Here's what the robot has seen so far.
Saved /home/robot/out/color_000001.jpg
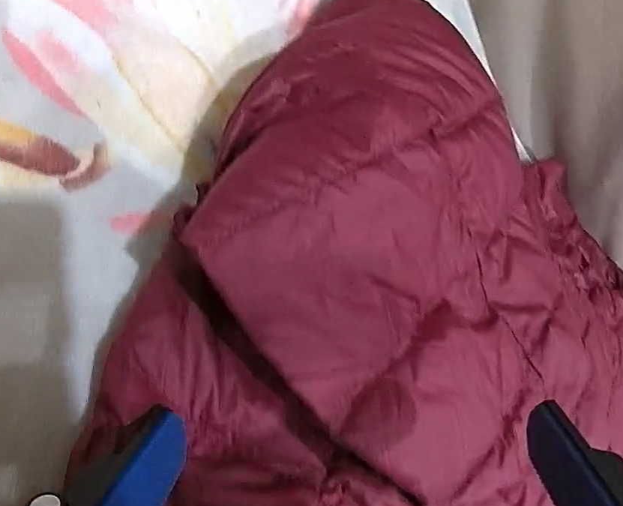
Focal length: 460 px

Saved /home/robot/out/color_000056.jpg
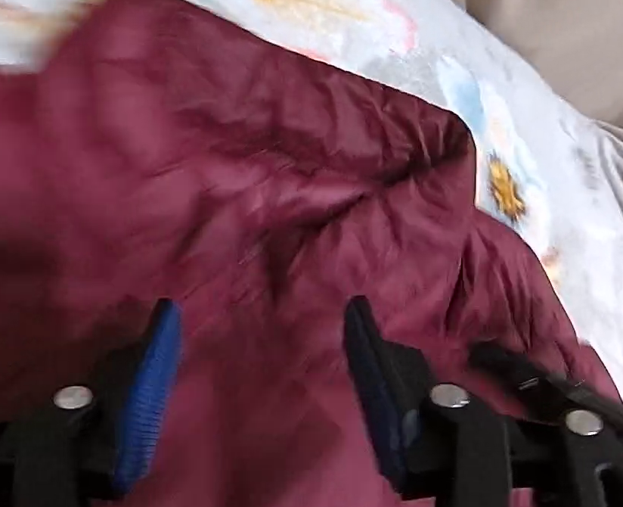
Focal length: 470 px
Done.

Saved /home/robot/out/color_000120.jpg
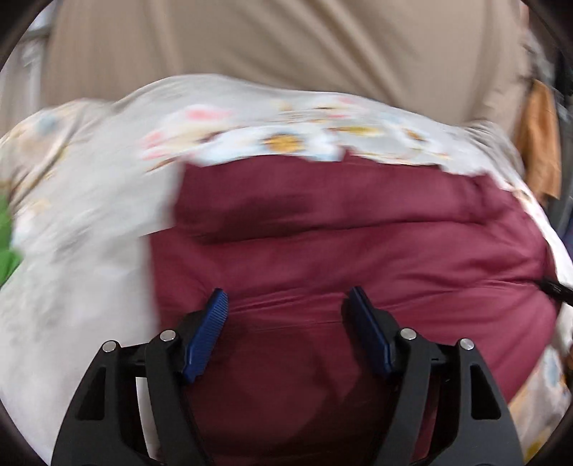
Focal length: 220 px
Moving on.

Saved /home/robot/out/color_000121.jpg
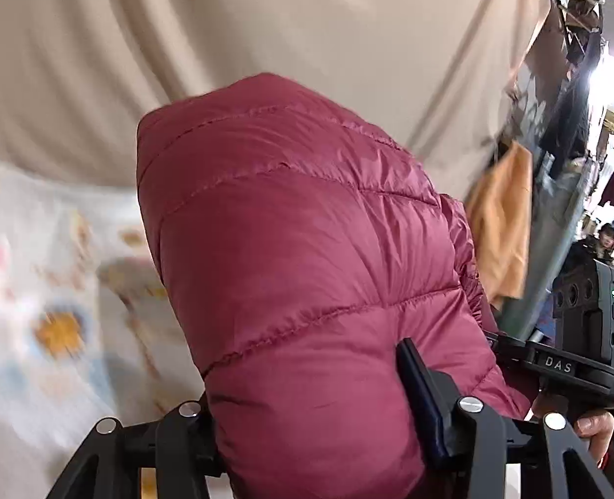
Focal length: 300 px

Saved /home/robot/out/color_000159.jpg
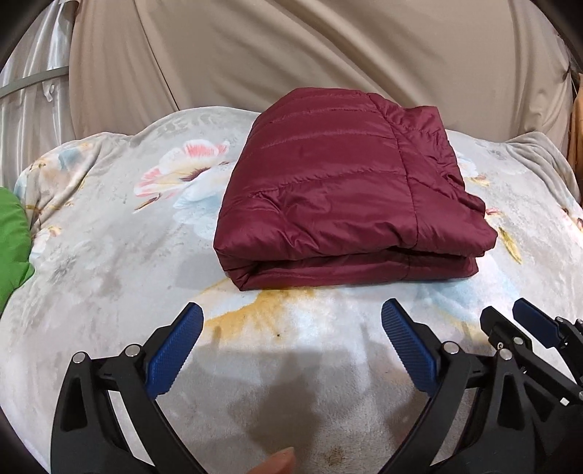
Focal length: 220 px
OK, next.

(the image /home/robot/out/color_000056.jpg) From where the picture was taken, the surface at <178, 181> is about 16.1cm away.
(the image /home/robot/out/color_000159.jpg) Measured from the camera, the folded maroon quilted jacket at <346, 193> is 15.1cm away.
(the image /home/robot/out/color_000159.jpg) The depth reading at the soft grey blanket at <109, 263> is 20.9cm.
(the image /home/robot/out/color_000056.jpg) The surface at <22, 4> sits 15.6cm from the camera.
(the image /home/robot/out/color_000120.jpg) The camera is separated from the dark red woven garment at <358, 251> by 13.5cm.
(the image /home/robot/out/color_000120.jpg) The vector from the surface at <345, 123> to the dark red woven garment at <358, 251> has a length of 36.3cm.
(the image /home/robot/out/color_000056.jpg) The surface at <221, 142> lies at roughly 17.7cm from the camera.
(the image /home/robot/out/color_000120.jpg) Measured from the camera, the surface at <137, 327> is 12.2cm away.
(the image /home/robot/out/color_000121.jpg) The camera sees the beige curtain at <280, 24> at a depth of 35.6cm.
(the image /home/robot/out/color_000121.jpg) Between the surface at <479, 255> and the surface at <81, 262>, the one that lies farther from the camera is the surface at <479, 255>.
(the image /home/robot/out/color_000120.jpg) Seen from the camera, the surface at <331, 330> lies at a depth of 10.5cm.
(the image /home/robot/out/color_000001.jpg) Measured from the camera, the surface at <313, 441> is 14.6cm away.
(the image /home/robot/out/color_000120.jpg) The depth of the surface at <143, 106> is 35.7cm.
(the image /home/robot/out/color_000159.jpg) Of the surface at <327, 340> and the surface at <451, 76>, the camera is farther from the surface at <451, 76>.
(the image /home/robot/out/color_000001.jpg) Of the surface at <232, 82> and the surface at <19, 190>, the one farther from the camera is the surface at <232, 82>.
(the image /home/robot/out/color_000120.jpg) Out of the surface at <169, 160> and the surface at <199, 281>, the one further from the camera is the surface at <169, 160>.
